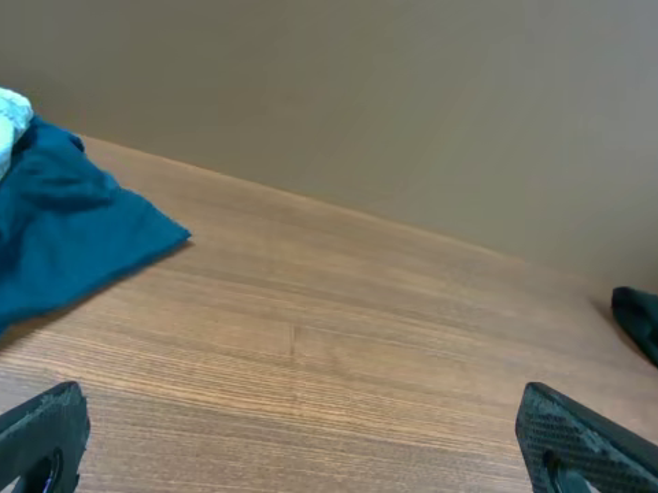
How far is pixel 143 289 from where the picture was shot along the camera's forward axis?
0.359 metres

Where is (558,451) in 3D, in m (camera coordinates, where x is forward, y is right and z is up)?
(0.082, 0.042, -0.037)

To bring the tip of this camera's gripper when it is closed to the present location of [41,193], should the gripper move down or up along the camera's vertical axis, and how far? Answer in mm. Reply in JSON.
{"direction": "up", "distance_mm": 79}

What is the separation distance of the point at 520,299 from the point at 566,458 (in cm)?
55.4

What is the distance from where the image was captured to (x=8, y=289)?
0.286 m

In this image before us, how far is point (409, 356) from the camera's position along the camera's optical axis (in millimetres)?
409

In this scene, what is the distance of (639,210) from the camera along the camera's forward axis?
2.275 ft

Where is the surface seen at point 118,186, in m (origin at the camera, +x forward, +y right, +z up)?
(0.455, -0.221, 0.063)

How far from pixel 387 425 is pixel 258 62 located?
0.429 m

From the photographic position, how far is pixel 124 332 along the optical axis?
315mm

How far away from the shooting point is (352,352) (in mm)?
385

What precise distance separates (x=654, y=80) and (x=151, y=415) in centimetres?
69.1

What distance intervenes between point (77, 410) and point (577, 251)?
0.780 meters

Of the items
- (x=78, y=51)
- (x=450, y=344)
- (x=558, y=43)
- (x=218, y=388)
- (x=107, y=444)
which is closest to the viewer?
(x=107, y=444)

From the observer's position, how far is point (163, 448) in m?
0.254

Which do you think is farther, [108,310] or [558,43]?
[558,43]

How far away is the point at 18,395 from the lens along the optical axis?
24.7 centimetres

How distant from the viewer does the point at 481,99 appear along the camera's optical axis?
0.581 m

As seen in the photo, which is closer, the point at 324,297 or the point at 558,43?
the point at 324,297

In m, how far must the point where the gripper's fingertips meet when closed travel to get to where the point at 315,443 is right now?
0.222

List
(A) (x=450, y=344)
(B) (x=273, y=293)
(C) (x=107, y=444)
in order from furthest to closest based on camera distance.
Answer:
(A) (x=450, y=344) > (B) (x=273, y=293) > (C) (x=107, y=444)

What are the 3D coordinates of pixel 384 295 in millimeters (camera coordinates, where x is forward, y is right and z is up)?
(485, 59, -53)

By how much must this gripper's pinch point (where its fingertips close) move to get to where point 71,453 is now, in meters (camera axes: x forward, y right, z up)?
(-0.008, -0.046, -0.008)

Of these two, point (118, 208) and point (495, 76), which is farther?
point (495, 76)

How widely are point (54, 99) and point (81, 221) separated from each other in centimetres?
25.5

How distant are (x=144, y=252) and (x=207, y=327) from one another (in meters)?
0.095

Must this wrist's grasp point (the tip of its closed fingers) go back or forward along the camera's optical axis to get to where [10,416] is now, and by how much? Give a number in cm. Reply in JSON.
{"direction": "back", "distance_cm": 2.3}
